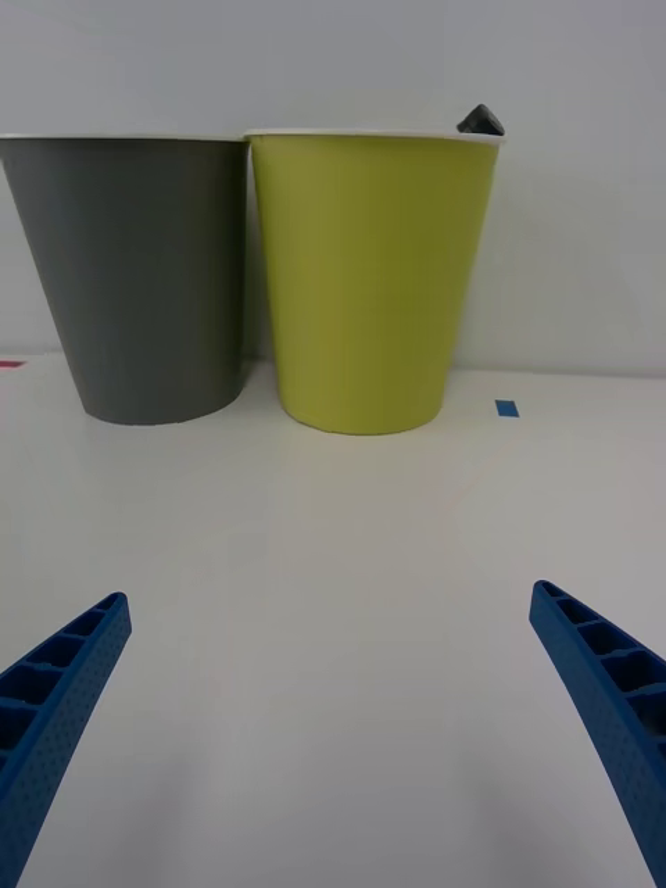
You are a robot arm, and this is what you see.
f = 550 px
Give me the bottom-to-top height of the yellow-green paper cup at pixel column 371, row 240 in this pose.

22.6 centimeters

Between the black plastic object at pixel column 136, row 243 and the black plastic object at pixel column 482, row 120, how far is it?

27.6 centimeters

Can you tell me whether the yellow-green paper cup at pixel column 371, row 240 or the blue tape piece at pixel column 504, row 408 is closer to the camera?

The yellow-green paper cup

